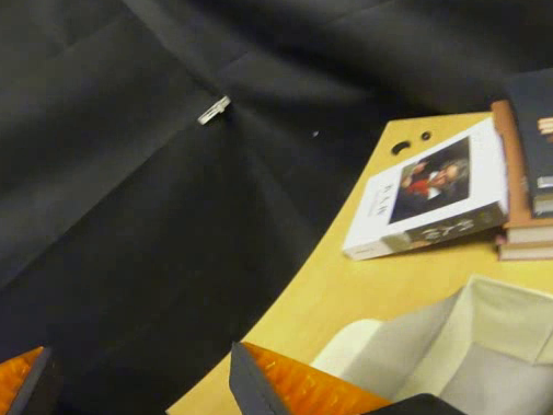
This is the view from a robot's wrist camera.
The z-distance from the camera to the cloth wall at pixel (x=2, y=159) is 0.617 meters.
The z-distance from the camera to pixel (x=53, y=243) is 0.694 meters.
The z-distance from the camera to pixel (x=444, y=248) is 0.477 meters.
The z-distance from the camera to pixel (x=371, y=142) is 0.896 meters.
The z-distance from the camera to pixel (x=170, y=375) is 0.864 meters.
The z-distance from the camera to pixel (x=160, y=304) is 0.844 meters.
